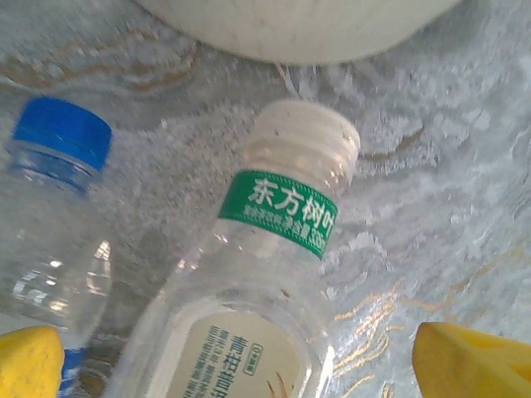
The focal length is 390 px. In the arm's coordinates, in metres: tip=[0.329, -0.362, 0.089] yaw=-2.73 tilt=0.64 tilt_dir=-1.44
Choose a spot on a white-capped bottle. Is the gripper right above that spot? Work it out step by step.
White-capped bottle: pixel (256, 290)
Spot straight below the gripper: (230, 341)
Offset right in the picture ≈ 0.008 m
Offset up in the picture ≈ 0.013 m
Picture right, in the arm's axes = (cos(yaw), sin(yaw)) = (cos(-2.73), sin(-2.73)) = (-0.916, -0.400)
Picture up, in the arm's axes = (-sin(yaw), cos(yaw)) = (0.400, -0.916)
Move = offset right × picture right + offset up × picture up = 0.008 × (-0.916, -0.400) + 0.013 × (0.400, -0.916) = (-0.002, -0.015) m
New position = tip + move = (0.329, -0.362) + (-0.002, -0.015) = (0.327, -0.377) m
Length of the move = √((-0.002)² + (-0.015)²) = 0.015 m
Lined up (within 0.02 m)? 0.015 < 0.02, so yes
